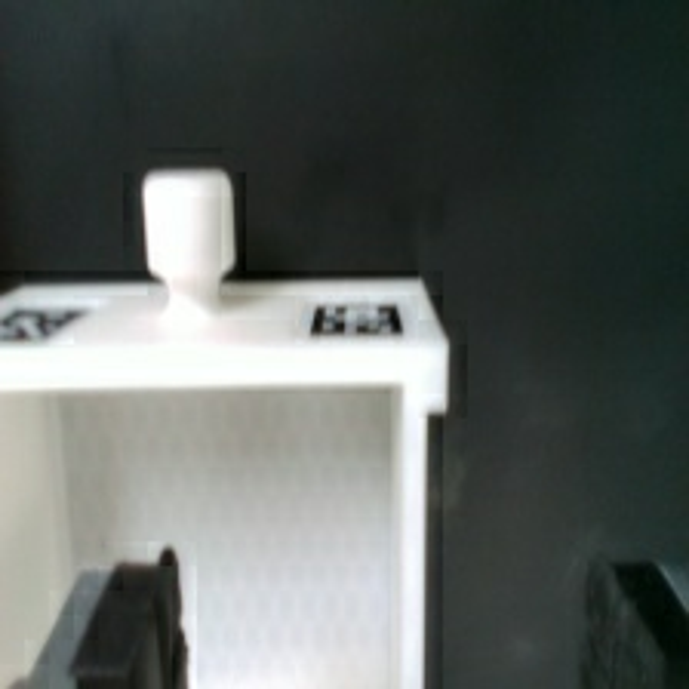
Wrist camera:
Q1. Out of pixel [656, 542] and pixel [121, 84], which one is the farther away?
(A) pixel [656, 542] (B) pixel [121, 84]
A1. (A)

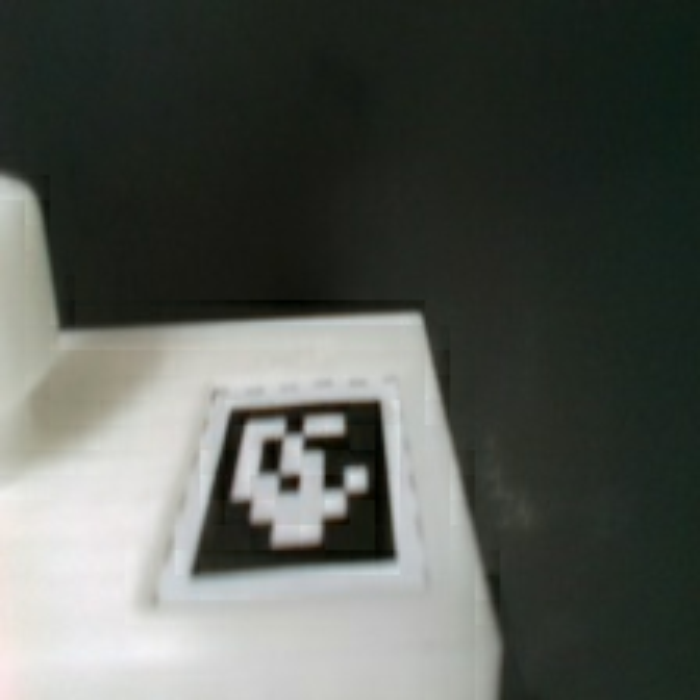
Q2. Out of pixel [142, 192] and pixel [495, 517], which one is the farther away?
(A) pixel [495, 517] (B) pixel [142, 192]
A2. (A)

